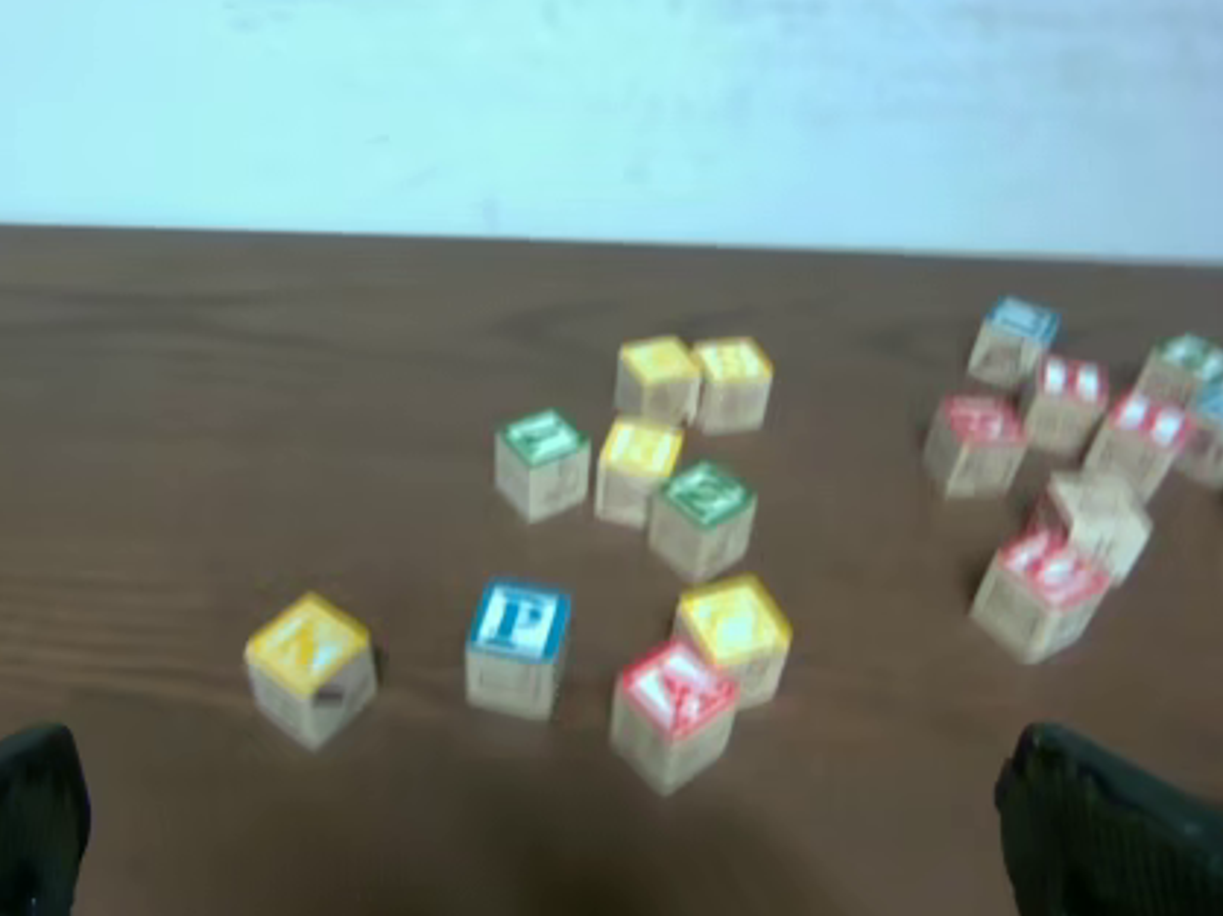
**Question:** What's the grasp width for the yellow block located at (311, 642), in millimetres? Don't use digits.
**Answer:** Thirty millimetres.

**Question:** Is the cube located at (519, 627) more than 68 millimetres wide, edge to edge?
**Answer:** Nope.

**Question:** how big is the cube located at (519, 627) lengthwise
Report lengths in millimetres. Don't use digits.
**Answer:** Forty-five millimetres.

